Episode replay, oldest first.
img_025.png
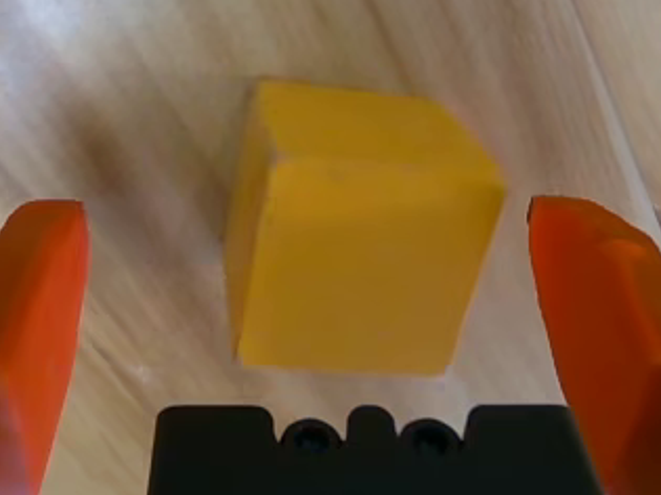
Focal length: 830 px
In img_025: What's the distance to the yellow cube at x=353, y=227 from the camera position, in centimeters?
12.9 centimetres
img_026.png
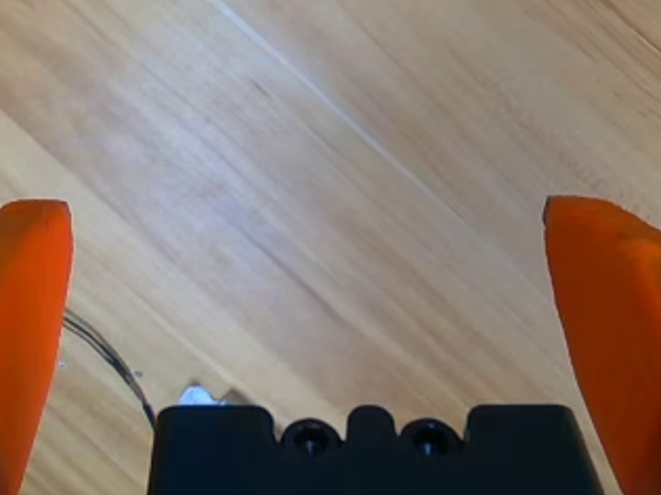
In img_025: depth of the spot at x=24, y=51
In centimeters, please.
14.9 centimetres
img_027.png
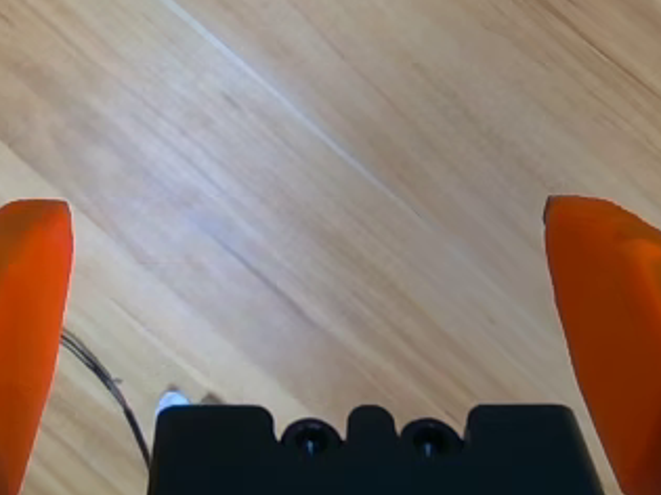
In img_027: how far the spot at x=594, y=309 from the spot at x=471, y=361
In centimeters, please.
22.7 centimetres
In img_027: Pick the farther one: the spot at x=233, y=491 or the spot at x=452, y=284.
the spot at x=452, y=284
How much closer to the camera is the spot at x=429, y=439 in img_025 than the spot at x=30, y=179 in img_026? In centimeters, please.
24.0 centimetres
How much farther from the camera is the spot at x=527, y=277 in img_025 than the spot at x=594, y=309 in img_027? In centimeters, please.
6.4 centimetres
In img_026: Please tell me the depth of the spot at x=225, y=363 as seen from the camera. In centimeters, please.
34.1 centimetres
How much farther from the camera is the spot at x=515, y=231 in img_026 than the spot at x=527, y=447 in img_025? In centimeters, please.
24.6 centimetres
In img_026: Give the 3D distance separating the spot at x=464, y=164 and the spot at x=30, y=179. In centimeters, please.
17.4 centimetres
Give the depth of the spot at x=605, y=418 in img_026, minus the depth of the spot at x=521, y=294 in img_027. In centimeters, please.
-21.8 centimetres
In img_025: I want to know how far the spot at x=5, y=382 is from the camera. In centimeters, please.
10.0 centimetres
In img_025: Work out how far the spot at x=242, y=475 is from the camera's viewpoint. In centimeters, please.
7.6 centimetres
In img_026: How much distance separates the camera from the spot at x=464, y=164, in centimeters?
32.2 centimetres
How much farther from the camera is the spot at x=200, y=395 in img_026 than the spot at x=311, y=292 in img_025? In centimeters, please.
20.9 centimetres
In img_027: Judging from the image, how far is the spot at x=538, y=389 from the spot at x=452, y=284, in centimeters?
5.7 centimetres
